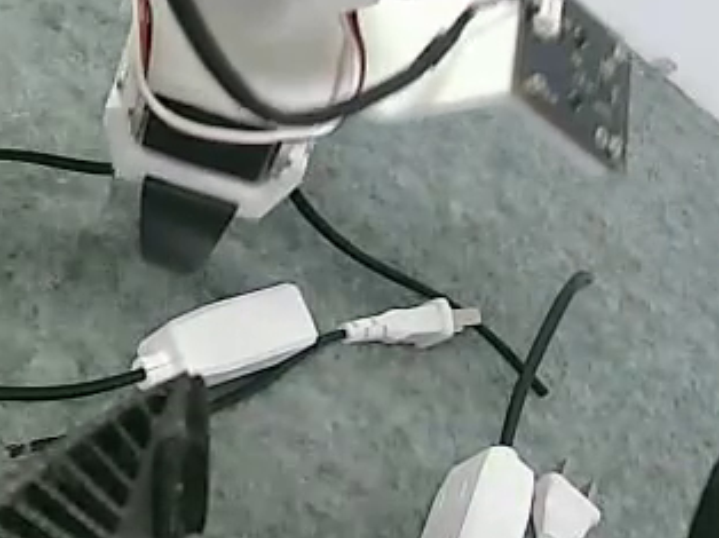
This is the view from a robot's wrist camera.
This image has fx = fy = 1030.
Q1. I'd like to know the distance between the spot at x=340, y=333 and the spot at x=520, y=307. Measure in inches. Roughly is fine.
A1. About 4 inches

Q2. The spot at x=408, y=296 is less than 7 inches from camera, true? Write 1 for yes and 0 for no.
A2. 0

Q3. Give me the depth of the spot at x=701, y=241. Measure in inches. Roughly is fine.
A3. About 21 inches

Q4. Estimate, in the real 3D scene, the distance from the spot at x=408, y=296 to the spot at x=562, y=376. Measure in inches. Roughly is fine.
A4. About 3 inches

Q5. Taking the spot at x=243, y=353 as the closer one, how much farther is the spot at x=340, y=333? Measure in inches. Roughly is fine.
A5. About 2 inches

Q6. I'd like the distance from the camera to the spot at x=569, y=527. Measure in inches. Roughly is fine.
A6. About 15 inches

Q7. Report the depth value at the spot at x=562, y=376. Measure in inches. Roughly is fine.
A7. About 17 inches

Q8. How much distance lies between the spot at x=243, y=353 and the spot at x=569, y=527, point to point? Measure in inches. Roughly is fine.
A8. About 6 inches

